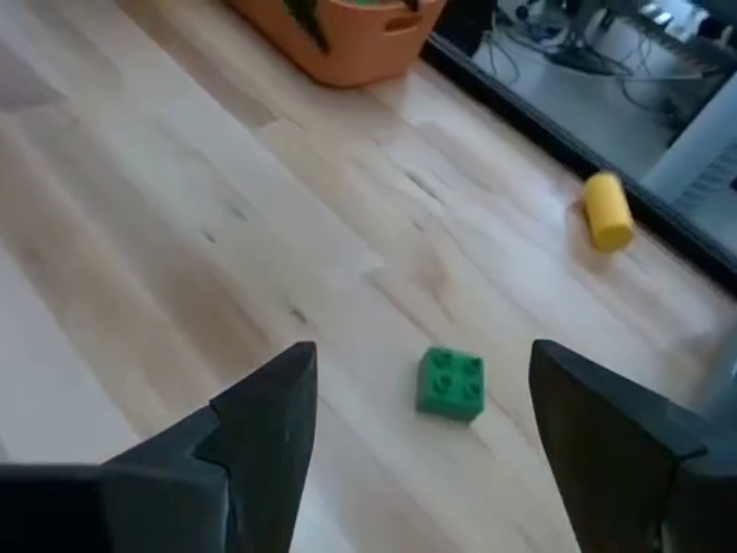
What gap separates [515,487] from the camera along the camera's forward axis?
25.6 centimetres

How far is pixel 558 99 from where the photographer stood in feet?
8.084

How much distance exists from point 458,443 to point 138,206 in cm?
23.5

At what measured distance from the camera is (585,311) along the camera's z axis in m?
0.346

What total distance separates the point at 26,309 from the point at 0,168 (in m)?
0.107

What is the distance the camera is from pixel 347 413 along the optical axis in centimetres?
25.9

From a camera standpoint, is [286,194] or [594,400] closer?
[594,400]

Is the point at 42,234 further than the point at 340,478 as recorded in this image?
Yes

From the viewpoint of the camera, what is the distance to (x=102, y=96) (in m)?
0.359

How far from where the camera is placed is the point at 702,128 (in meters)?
1.210

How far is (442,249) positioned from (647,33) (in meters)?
3.270

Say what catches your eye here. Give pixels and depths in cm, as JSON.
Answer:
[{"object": "green block", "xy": [452, 383], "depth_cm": 26.0}]

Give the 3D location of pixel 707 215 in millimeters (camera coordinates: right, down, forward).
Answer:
(1478, -265, 2125)

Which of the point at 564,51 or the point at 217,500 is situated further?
the point at 564,51

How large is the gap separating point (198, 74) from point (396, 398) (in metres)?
0.305

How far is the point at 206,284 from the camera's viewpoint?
0.936ft

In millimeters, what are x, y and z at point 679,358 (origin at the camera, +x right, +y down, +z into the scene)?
(217, 57, 341)

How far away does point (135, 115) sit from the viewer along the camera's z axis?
1.163 feet
